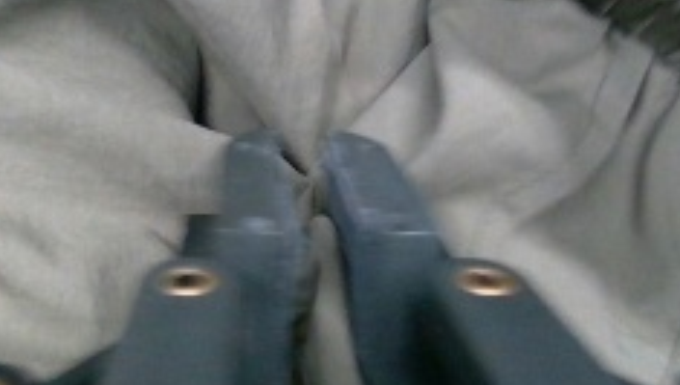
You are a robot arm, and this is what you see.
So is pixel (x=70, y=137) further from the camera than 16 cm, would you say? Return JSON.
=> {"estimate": false}
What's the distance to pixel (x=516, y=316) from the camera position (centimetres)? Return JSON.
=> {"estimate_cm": 6.5}
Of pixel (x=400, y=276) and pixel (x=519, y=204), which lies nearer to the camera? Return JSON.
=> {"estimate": "pixel (x=400, y=276)"}
